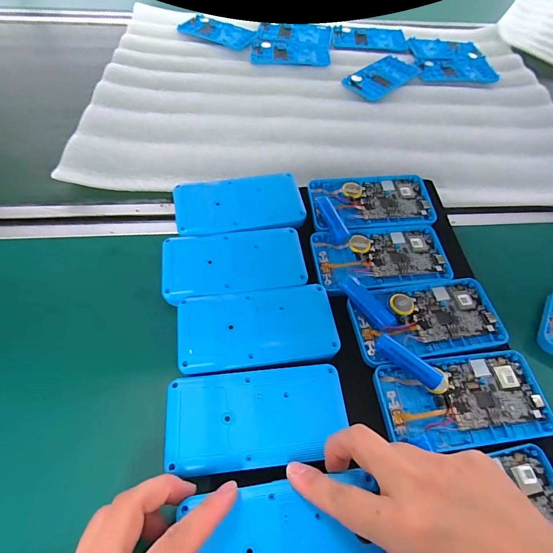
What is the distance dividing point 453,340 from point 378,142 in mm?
265

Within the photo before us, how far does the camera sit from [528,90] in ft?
1.629

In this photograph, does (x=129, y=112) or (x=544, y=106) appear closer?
(x=129, y=112)

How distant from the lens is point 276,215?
12.99 inches

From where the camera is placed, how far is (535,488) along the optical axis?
230 millimetres

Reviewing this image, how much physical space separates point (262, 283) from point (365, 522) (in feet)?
0.570

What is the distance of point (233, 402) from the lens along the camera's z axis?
0.240m

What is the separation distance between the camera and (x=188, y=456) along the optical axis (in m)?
0.220

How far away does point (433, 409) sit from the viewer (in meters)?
0.254

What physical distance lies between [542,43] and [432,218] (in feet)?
1.722

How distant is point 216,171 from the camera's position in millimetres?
388

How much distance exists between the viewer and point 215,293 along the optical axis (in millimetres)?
283

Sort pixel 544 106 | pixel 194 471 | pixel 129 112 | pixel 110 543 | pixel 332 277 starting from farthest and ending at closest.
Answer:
pixel 544 106, pixel 129 112, pixel 332 277, pixel 194 471, pixel 110 543

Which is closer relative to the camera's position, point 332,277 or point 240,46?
point 332,277

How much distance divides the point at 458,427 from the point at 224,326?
0.602 feet

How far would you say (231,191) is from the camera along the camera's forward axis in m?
0.338

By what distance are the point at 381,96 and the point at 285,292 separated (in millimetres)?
346

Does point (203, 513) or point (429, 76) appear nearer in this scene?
point (203, 513)

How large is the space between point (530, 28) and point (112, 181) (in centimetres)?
75.6

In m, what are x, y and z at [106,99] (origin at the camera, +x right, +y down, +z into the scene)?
(-0.208, -0.216, 0.428)

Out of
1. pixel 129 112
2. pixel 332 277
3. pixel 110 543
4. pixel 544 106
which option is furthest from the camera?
pixel 544 106

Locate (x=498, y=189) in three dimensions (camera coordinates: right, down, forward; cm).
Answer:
(25.6, -10.1, 40.4)

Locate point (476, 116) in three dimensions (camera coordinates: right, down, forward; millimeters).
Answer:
(264, -211, 463)
